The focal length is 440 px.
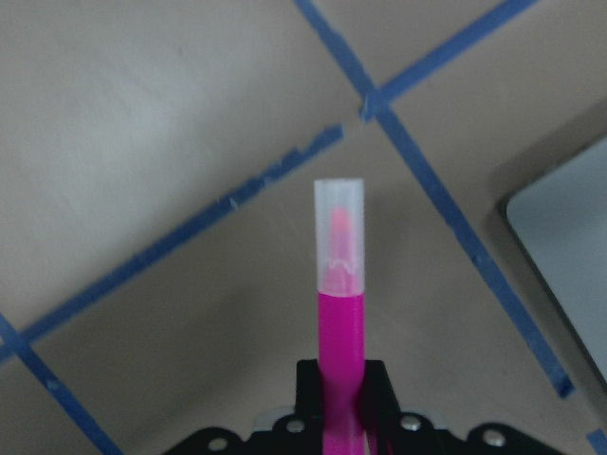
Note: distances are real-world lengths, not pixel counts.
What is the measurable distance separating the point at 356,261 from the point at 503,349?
142mm

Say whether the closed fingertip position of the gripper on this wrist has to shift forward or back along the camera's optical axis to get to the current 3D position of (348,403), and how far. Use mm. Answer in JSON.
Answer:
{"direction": "back", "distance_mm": 20}

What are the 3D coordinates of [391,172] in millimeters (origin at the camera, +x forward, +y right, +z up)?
(220, 42, 27)

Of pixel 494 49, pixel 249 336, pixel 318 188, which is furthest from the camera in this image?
pixel 249 336

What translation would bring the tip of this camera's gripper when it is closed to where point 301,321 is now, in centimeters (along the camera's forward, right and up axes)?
(7.5, -1.5, 0.7)

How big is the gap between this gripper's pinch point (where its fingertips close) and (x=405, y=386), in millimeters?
97

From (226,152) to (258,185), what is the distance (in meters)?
0.023

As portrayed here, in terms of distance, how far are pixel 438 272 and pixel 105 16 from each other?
20.8 cm

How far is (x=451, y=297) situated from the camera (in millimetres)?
233

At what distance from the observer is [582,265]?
222 mm

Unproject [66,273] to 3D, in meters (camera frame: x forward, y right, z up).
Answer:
(0.232, -0.127, -0.025)

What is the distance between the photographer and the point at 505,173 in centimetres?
22.0

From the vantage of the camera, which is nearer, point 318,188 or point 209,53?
point 318,188

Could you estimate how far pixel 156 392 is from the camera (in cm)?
24.4

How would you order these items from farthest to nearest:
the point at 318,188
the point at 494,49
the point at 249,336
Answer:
the point at 249,336
the point at 494,49
the point at 318,188

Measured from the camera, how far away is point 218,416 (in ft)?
0.809

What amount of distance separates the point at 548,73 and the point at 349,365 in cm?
17.2

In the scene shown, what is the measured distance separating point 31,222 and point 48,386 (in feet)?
0.305

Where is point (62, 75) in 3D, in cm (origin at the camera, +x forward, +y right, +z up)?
(21.4, -12.0, 7.4)

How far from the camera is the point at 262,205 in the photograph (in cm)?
22.5

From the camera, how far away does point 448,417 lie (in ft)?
0.806

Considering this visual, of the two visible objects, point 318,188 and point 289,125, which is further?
point 289,125

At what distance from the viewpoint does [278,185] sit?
8.76 inches

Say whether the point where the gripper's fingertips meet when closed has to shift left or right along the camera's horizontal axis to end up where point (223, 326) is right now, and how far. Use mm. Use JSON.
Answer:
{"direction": "left", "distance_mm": 57}

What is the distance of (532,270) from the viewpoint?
9.00 inches

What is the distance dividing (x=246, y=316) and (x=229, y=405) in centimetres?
5.4
